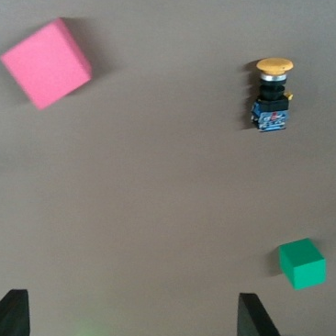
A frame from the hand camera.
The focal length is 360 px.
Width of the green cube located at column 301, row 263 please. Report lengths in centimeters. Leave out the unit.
7
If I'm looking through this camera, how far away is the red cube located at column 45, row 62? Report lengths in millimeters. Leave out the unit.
328
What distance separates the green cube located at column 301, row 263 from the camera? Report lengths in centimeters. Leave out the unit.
52
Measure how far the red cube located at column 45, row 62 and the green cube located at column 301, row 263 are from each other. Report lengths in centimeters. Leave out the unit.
44
